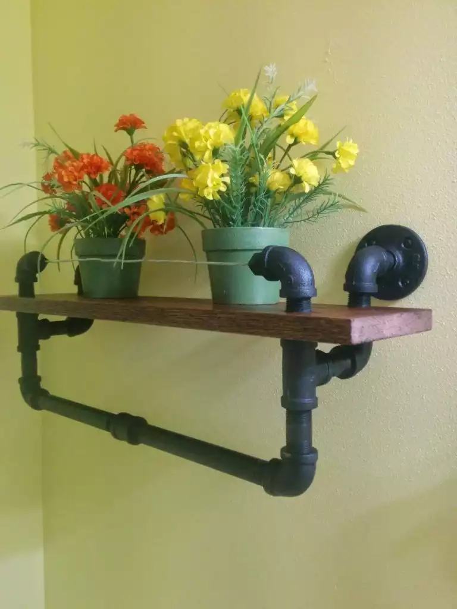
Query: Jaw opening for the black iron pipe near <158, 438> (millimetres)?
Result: That'd be about 22 millimeters.
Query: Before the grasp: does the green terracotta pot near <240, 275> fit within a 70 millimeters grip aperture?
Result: No.
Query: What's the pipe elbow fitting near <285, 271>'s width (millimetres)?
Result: I'd estimate 44 millimeters.
